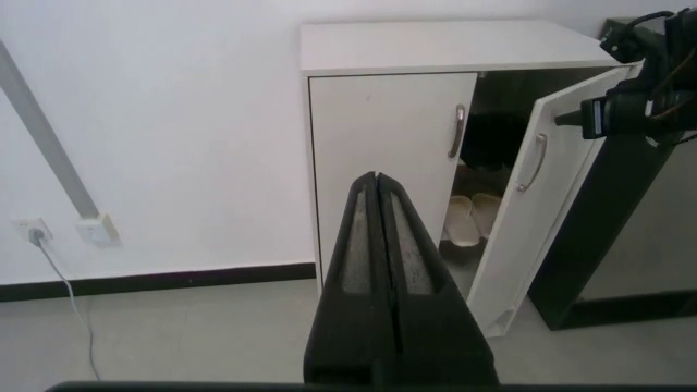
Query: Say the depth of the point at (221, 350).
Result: About 96.8 cm.
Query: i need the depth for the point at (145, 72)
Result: About 71.5 cm.
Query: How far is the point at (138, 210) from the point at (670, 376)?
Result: About 147.6 cm.
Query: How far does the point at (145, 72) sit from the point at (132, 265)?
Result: About 58.6 cm.
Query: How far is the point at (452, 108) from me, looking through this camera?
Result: About 52.9 cm.
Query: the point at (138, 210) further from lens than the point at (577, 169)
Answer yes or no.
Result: Yes.
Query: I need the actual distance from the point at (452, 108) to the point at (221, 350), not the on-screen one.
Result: About 85.8 cm.
